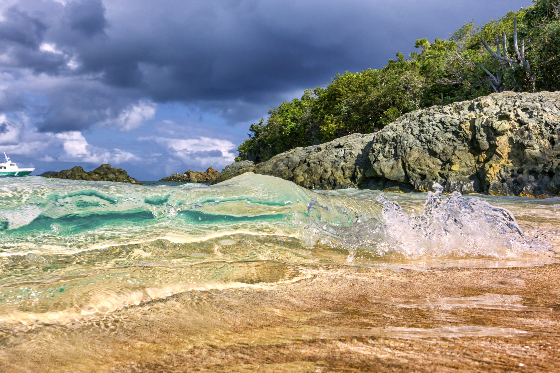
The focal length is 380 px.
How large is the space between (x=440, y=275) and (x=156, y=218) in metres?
2.14

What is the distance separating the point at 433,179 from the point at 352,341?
40.3ft

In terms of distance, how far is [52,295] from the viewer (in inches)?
69.7

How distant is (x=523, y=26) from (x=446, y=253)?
782 inches

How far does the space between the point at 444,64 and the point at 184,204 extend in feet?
64.0

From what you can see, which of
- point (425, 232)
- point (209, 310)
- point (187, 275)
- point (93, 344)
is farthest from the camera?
point (425, 232)

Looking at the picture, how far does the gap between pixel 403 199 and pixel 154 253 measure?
5.83 m

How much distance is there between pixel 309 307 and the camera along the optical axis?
162 centimetres

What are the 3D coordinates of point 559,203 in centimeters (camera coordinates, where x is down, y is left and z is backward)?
(30, -502, -650)

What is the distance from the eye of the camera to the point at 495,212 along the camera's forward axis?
3.41 metres

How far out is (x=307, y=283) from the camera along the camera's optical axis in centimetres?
203

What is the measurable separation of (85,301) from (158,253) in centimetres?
97

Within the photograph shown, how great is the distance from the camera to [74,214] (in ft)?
9.47

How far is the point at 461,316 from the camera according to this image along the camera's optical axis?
1372mm

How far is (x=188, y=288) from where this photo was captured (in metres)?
1.90

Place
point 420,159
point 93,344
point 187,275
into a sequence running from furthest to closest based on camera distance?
1. point 420,159
2. point 187,275
3. point 93,344

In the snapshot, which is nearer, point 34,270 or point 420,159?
point 34,270

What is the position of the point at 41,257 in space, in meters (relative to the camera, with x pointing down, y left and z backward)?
(0.46, 1.53, -2.50)

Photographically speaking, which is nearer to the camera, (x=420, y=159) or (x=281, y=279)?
(x=281, y=279)

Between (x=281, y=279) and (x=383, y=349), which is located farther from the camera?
(x=281, y=279)

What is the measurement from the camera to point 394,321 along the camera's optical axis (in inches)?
53.6

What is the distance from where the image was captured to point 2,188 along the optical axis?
286 centimetres

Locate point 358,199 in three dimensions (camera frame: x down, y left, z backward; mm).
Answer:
(177, -1068, -5077)
